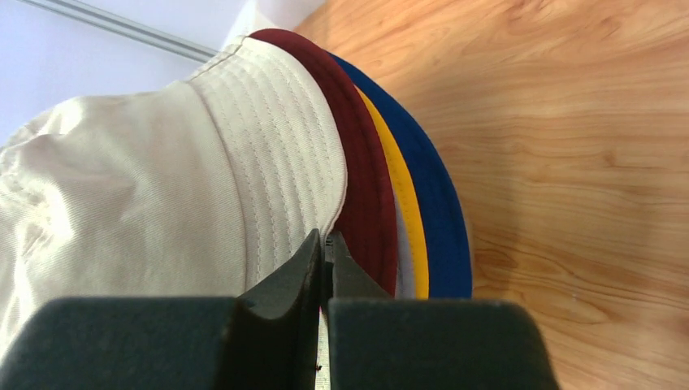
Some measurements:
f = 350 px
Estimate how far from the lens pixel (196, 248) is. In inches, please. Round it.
6 inches.
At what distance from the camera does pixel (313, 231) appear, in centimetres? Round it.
14 centimetres.
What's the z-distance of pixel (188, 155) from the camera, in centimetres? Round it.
16 centimetres.
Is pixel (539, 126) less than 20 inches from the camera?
Yes.
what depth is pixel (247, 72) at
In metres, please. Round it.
0.18 metres.
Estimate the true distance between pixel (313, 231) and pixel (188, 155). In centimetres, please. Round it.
7 centimetres.
